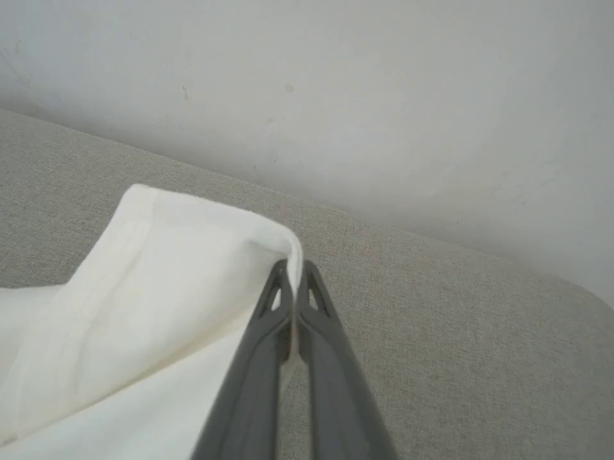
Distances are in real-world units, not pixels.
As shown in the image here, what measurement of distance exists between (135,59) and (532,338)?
0.508 metres

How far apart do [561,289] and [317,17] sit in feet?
1.265

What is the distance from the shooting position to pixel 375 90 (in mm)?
318

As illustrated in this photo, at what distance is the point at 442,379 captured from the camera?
25.7cm

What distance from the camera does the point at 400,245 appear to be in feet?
1.076

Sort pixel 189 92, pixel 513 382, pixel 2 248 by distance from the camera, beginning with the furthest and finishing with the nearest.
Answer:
pixel 189 92, pixel 513 382, pixel 2 248

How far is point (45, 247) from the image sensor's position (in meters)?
0.238

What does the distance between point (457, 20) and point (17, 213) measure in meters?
0.401

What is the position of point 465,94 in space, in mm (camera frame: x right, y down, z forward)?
(152, -130, 303)

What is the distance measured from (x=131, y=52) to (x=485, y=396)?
0.483m

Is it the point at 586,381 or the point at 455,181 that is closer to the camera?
the point at 586,381

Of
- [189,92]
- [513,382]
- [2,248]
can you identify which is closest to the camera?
[2,248]

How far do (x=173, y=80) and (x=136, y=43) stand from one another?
0.165ft

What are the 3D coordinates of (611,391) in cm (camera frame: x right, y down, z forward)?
(29.3, 15.5, 29.6)

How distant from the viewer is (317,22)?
10.96 inches

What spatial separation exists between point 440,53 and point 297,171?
215 millimetres

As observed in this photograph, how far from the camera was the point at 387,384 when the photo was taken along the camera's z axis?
24.2 centimetres

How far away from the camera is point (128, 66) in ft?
1.150

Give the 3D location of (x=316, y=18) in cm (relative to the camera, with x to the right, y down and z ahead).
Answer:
(0.8, -18.8, 27.6)

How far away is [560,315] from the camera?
1.091ft

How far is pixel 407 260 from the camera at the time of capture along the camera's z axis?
319 mm

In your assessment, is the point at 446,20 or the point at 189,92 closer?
the point at 446,20

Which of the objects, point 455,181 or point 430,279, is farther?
point 455,181
